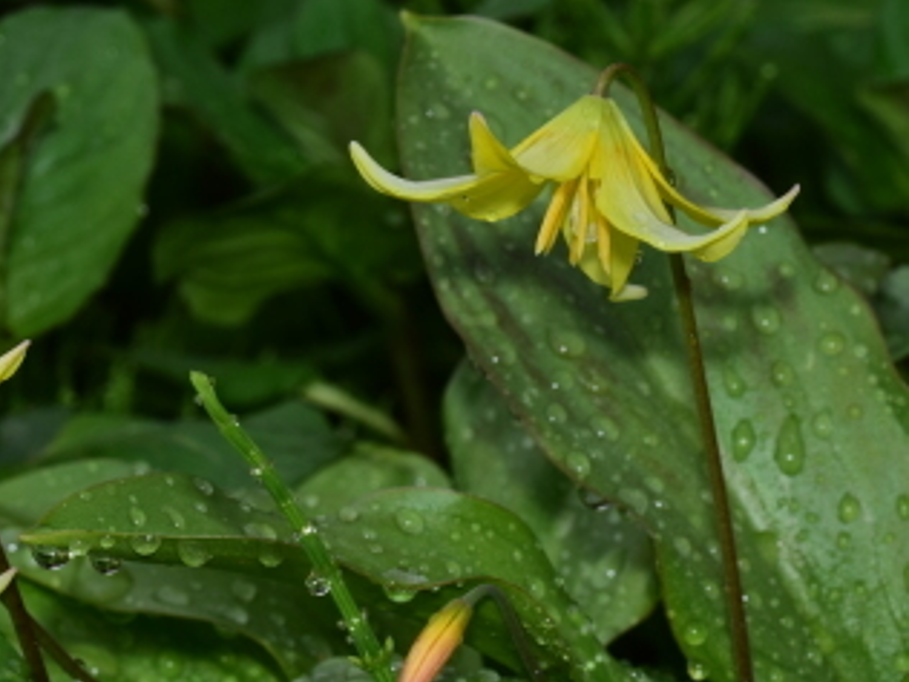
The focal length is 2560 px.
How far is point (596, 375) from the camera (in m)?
0.39
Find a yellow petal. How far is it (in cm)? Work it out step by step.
Pixel: (455, 191)
Endpoints: (361, 174), (530, 199)
Span in the image = sqrt((530 - 361)^2 + (199 - 174)^2) = 171 px
Real span: about 2.4 cm
Depth = focal length * real span / span in the image = 2560 * 2.4 / 171 = 35.9 cm
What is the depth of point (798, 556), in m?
0.38
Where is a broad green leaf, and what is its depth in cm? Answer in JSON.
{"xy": [401, 568], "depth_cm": 35.6}
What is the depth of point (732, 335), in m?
0.39
